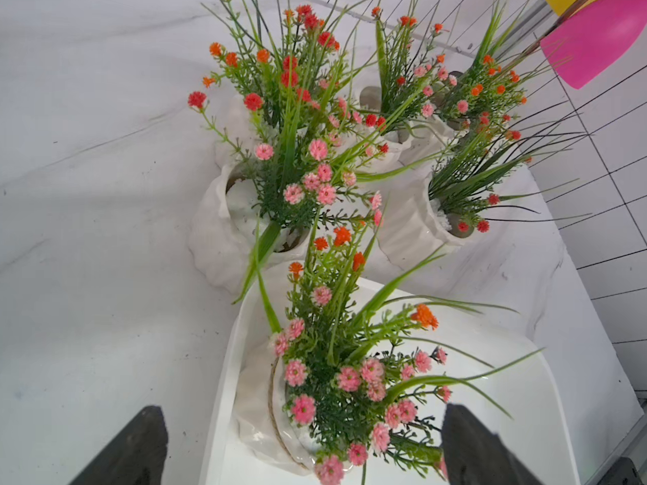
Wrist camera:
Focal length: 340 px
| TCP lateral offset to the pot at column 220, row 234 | Left by 5cm. |
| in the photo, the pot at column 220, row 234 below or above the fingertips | Above. |
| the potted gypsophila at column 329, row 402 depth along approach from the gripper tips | 5cm. |
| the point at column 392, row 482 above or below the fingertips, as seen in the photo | Below. |
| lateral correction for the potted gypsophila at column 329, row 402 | Right. |
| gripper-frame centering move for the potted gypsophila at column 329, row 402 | Right by 2cm and down by 6cm. |
